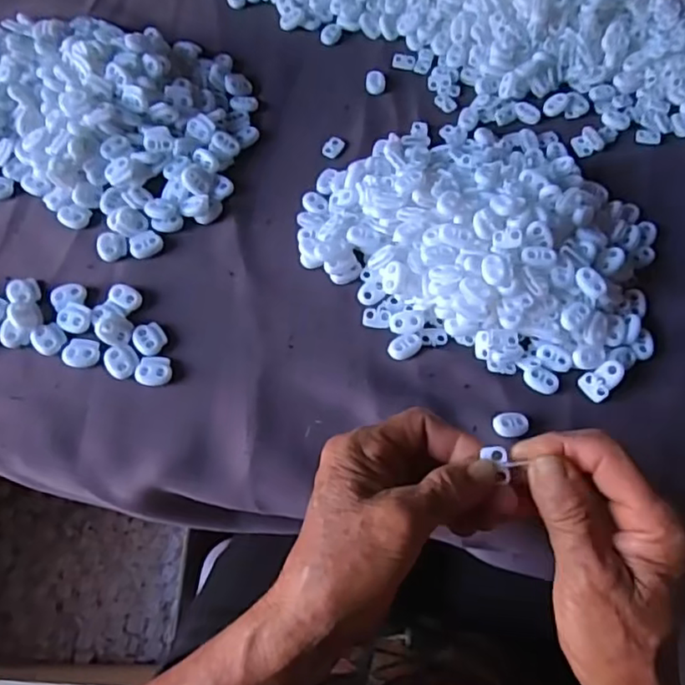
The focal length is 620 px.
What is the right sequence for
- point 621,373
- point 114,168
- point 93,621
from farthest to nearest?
point 93,621, point 114,168, point 621,373

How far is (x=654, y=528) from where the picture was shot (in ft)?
0.839

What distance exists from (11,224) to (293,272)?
202 millimetres

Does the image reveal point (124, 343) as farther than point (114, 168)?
No

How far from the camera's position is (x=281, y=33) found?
53.0cm

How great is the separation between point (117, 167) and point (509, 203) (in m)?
0.272

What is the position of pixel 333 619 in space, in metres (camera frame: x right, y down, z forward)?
(-0.003, 0.110, 0.248)

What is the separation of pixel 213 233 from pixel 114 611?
1.888 ft

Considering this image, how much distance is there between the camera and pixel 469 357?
0.404 metres

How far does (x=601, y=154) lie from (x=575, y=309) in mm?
162

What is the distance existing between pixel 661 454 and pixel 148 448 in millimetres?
310

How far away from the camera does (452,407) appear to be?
38.8cm

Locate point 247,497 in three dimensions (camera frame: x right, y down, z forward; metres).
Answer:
(-0.055, 0.090, 0.363)

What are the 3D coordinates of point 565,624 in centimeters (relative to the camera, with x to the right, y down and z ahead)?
(9.4, 11.9, 26.2)

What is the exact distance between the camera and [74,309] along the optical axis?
0.402m

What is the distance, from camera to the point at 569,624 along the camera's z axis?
260 millimetres

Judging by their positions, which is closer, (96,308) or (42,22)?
(96,308)

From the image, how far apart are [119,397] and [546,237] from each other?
0.947 feet

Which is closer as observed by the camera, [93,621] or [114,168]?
[114,168]

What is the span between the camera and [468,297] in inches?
15.25

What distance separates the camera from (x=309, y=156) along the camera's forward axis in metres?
0.469

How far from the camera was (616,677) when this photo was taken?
0.829 feet

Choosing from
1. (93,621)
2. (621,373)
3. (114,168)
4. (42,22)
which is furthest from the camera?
(93,621)
